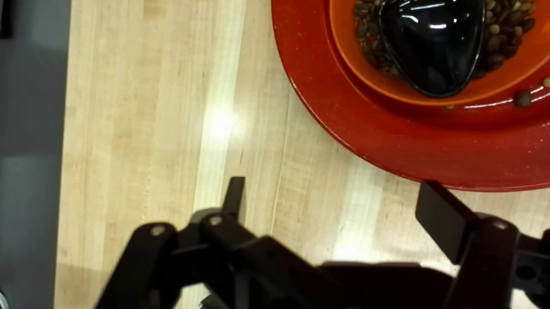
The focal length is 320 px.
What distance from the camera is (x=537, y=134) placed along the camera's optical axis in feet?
0.59

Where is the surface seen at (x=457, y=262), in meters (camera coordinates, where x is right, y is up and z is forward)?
(0.073, -0.043, 0.127)

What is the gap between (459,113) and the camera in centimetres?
20.3

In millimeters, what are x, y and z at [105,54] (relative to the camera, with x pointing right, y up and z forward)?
(-171, 101, 319)

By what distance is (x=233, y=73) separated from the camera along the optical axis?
0.884 ft

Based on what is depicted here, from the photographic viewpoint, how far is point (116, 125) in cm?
32.1

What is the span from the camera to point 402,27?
0.18 meters

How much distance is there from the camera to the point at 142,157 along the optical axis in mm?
311

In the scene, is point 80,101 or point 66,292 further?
point 66,292

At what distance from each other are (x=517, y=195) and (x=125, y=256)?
0.746 feet

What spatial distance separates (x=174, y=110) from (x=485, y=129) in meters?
0.25

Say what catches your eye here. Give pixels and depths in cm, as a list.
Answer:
- black spoon (434, 52): 17.6 cm
- red plate (386, 150): 20.4 cm
- orange bowl (526, 58): 16.3 cm

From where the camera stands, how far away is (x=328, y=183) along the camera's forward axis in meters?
0.25

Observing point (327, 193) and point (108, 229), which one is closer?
point (327, 193)

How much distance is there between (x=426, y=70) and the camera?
0.18 m

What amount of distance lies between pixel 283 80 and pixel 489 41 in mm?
137

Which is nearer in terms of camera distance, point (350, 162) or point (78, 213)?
point (350, 162)

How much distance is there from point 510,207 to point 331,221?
0.387ft
